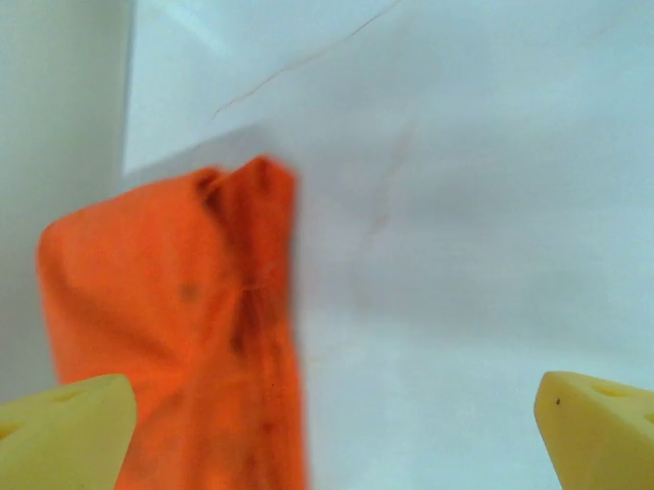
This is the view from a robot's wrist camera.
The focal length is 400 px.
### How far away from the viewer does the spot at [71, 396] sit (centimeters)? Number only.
8.0

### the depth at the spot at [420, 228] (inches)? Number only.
6.8

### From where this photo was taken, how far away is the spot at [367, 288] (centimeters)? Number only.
18.1

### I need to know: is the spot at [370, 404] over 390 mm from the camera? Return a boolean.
false

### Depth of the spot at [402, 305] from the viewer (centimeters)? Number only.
17.2

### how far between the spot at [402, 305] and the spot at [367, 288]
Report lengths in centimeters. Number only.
1.8

